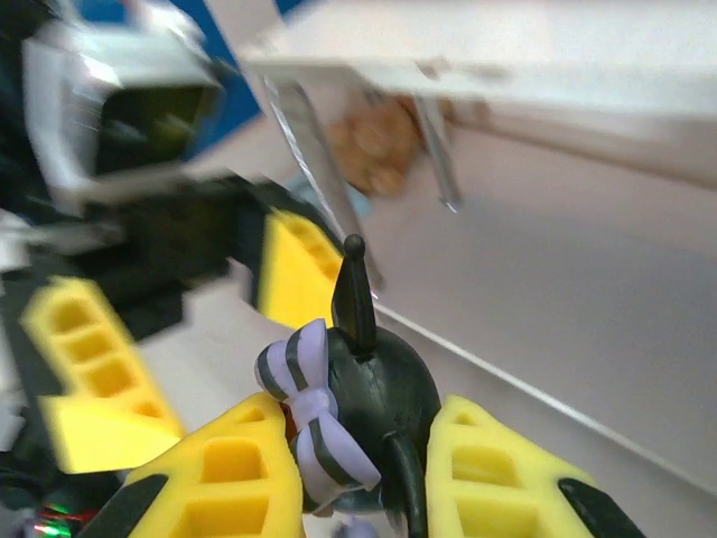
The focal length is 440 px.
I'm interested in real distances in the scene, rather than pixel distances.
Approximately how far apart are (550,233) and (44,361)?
1.568 feet

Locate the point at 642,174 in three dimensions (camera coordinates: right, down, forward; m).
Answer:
(0.383, -0.127, 0.584)

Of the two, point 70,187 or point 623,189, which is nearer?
point 70,187

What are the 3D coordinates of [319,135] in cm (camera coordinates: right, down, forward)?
(-3.2, -11.7, 38.3)

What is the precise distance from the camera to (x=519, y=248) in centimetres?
48.6

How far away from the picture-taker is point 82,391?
0.398 feet

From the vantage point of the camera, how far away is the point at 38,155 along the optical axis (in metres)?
0.193

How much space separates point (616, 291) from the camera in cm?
41.4

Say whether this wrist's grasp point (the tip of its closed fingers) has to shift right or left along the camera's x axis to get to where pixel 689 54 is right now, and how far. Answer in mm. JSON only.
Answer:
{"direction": "right", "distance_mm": 115}

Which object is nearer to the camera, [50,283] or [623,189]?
[50,283]

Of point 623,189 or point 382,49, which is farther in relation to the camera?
point 623,189

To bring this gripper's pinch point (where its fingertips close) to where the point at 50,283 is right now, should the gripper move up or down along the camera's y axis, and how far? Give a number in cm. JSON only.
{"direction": "up", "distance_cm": 2.9}

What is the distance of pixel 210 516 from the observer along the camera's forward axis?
5.5cm

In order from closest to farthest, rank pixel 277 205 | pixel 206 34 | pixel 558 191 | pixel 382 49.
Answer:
pixel 277 205 < pixel 382 49 < pixel 558 191 < pixel 206 34

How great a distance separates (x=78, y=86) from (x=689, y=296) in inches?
18.30

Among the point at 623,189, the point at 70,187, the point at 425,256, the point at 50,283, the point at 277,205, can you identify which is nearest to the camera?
the point at 50,283

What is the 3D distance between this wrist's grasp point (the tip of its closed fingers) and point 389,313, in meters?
0.399

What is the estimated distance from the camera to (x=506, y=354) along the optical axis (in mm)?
407

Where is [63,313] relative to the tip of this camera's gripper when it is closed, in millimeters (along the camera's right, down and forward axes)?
(-92, -20, 41)

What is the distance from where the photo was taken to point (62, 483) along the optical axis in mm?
479

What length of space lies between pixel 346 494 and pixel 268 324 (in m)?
0.578

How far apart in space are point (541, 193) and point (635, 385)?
0.337m

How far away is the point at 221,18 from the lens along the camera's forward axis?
0.689m

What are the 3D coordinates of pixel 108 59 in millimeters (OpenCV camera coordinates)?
(-72, -60, 126)

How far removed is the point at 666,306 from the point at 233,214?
0.384 m

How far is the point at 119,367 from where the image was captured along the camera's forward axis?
13.1 centimetres

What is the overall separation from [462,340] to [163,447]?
347mm
